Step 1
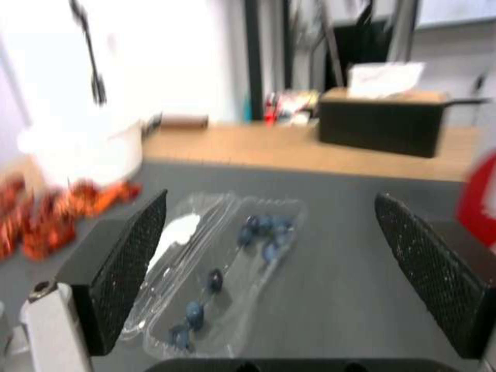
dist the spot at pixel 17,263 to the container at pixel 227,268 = 34.2 cm
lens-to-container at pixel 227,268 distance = 33.0 cm
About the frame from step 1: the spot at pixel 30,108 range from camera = 103.1 cm
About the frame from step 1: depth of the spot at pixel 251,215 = 41.6 cm
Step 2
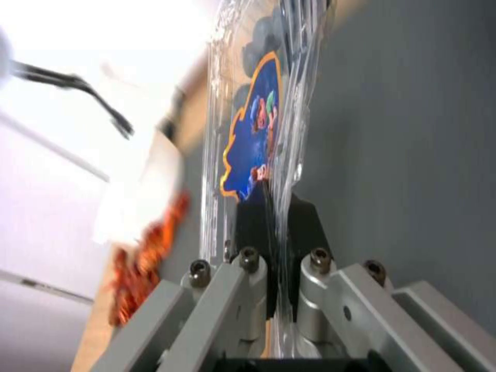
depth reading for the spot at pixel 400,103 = 21.2 cm
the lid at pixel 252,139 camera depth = 16.6 cm
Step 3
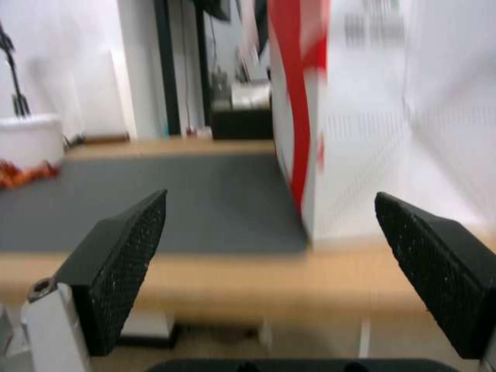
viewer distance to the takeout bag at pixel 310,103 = 25.4 cm
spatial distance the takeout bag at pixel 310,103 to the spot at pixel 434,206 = 16.7 cm
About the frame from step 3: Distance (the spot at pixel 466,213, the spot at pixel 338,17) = 22.1 cm
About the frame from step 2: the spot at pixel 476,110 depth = 16.8 cm
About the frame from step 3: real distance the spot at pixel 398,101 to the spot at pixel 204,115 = 142.2 cm
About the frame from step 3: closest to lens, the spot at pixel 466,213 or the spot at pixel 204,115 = The spot at pixel 466,213
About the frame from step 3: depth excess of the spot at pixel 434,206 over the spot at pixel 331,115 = 3.9 cm
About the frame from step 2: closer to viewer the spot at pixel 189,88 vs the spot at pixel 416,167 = The spot at pixel 416,167
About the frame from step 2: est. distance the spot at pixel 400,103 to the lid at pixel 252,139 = 13.8 cm
